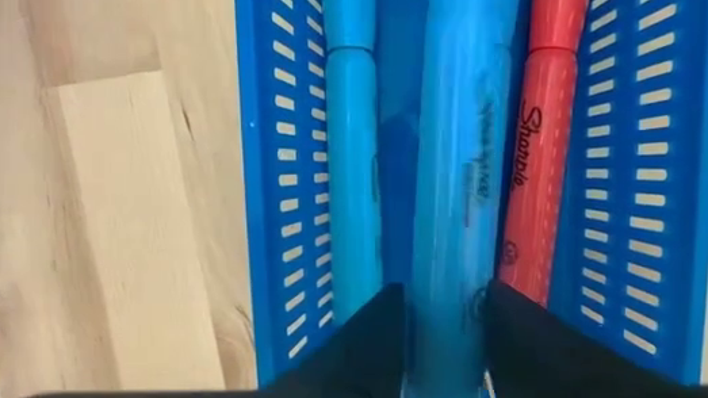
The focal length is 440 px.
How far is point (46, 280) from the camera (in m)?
0.172
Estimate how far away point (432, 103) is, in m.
0.096
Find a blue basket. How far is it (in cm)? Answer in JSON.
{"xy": [651, 182], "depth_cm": 12.2}
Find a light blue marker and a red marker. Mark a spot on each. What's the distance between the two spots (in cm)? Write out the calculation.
Light blue marker: pixel (460, 156), depth ≈ 9.4 cm
Red marker: pixel (536, 156), depth ≈ 14.4 cm
Difference across the image ≈ 3.3 cm
Depth difference = 14.4 - 9.4 = 5.0 cm
Total distance = sqrt(difference across the image^2 + depth difference^2) = sqrt(3.3^2 + 5.0^2) = 6.0 cm
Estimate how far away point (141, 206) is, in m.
0.167
